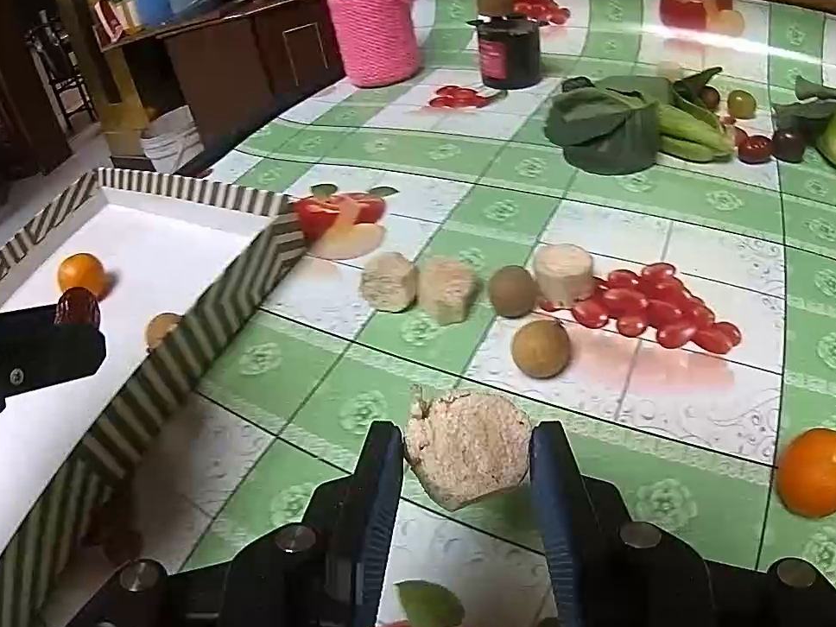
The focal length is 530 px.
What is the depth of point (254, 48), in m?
1.308
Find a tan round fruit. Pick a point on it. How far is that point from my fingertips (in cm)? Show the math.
Where the fingertips would meet: at (467, 447), depth ≈ 12.9 cm
Tan round fruit: at (541, 347), depth ≈ 21.1 cm
Forward = object depth - fingertip depth = 21.1 - 12.9 = 8.2 cm
Right of the fingertips ≈ 3.1 cm
Down from the fingertips ≈ -1.8 cm
Total distance = √(forward² + right² + down²) = √(8.2² + 3.1² + (-1.8)²) = 8.9 cm
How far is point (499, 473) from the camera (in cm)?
11.3
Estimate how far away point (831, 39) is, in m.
0.389
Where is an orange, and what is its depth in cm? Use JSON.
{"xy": [815, 476], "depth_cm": 14.6}
